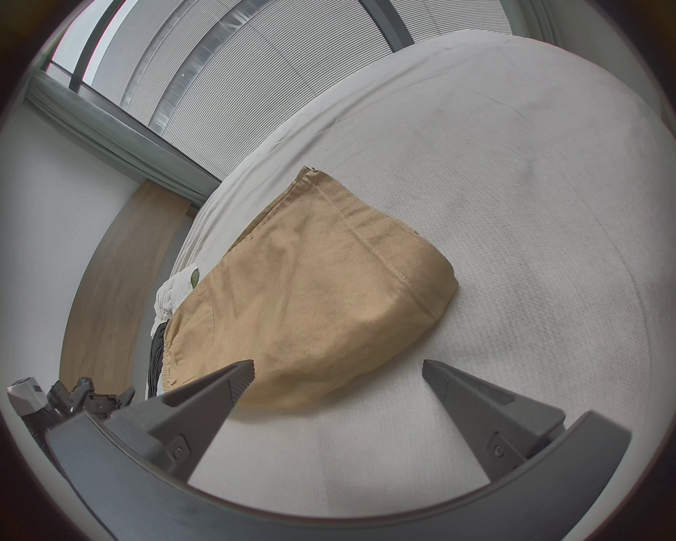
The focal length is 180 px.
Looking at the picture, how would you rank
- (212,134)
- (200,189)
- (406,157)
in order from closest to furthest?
(406,157)
(212,134)
(200,189)

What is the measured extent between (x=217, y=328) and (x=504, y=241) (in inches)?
12.50

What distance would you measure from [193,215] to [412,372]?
5.068 ft

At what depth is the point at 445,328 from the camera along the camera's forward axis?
83 millimetres

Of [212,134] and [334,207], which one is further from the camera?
[212,134]

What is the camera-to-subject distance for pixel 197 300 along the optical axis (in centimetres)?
27.3

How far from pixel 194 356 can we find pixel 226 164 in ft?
4.021

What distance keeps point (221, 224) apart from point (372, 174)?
1.484 ft

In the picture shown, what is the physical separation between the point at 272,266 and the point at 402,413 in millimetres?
172

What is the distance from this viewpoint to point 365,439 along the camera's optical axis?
0.081 metres

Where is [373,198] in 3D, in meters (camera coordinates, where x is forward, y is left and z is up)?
(0.152, -0.032, 0.063)

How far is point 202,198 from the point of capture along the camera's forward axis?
104.9 cm

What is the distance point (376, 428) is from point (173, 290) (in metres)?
0.605

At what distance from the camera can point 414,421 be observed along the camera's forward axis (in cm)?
7.2

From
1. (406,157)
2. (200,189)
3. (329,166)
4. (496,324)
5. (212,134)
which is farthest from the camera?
(200,189)

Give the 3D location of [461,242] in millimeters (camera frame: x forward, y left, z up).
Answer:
(95, -74, 17)

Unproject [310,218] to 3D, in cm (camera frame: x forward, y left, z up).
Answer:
(17.2, 2.6, 5.1)

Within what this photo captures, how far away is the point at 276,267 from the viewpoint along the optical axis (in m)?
0.184

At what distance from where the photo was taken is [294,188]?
23.6cm

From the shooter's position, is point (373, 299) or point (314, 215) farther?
point (314, 215)

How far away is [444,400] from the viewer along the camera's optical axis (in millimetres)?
64

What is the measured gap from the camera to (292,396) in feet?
0.335
